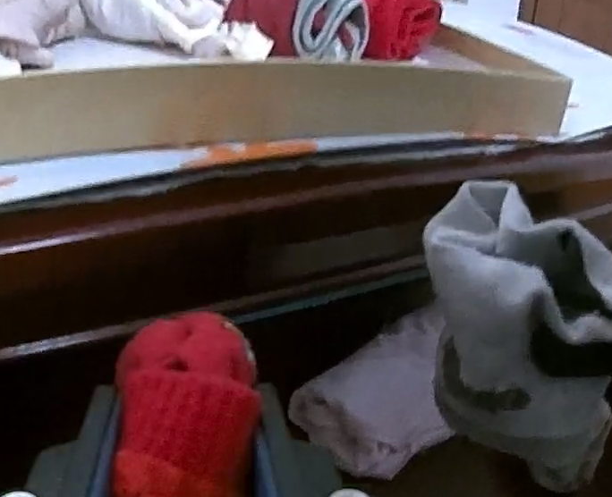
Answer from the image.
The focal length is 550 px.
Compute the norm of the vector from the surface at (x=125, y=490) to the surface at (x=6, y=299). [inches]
3 in
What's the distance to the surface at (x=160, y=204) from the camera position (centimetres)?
15 cm
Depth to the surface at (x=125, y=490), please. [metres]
0.08 m
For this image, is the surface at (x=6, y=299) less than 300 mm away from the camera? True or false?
true
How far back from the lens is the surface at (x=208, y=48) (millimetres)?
267 mm
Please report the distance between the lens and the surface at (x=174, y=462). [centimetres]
9 cm
